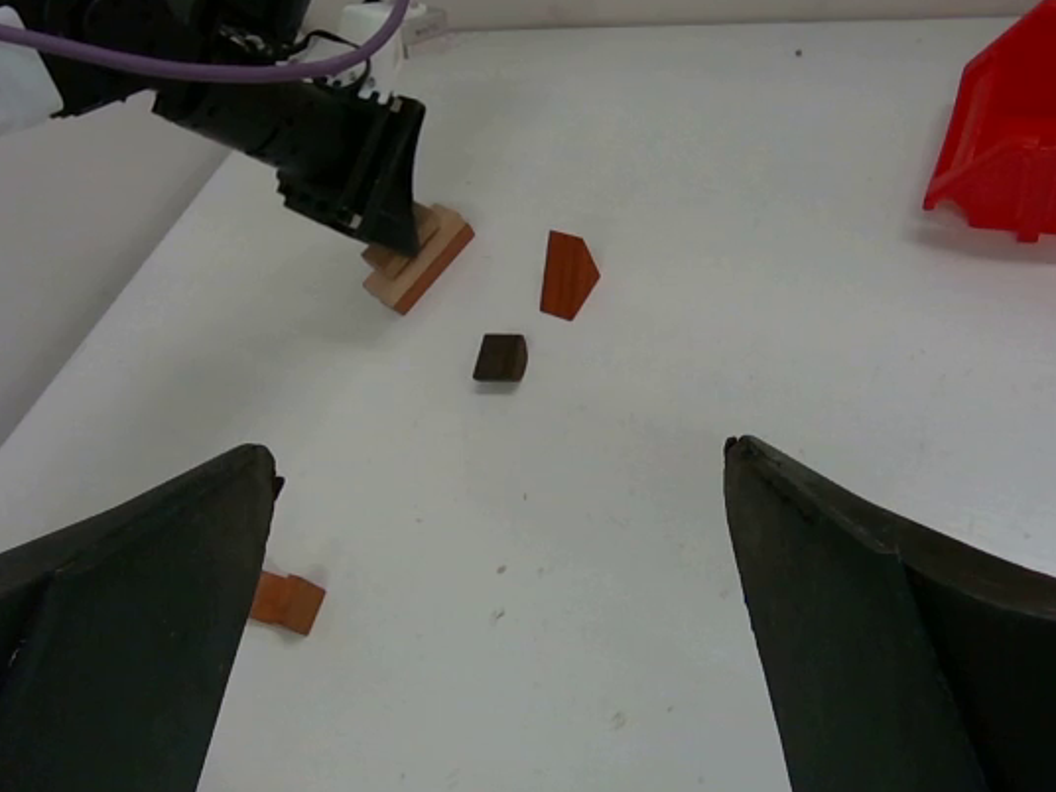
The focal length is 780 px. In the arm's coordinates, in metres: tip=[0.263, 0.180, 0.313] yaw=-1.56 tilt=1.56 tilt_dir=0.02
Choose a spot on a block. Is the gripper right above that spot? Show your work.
Block: at (570, 276)
Going straight down, the gripper lands at: (745, 764)
Error right in the picture ≈ -0.058 m
Error up in the picture ≈ 0.302 m
Picture right, in the arm's axes = (cos(yaw), sin(yaw)) = (cos(-1.56), sin(-1.56)) = (0.011, -1.000)
Picture up, in the arm's axes = (-sin(yaw), cos(yaw)) = (1.000, 0.011)
Move = error right × picture right + error up × picture up = -0.058 × (0.011, -1.000) + 0.302 × (1.000, 0.011) = (0.301, 0.061) m
Target = tip + move = (0.263, 0.180) + (0.301, 0.061) = (0.564, 0.241) m
Length of the move = √(0.301² + 0.061²) = 0.307 m
Lined up (within 0.02 m)? 0.307 ≥ 0.02, so no
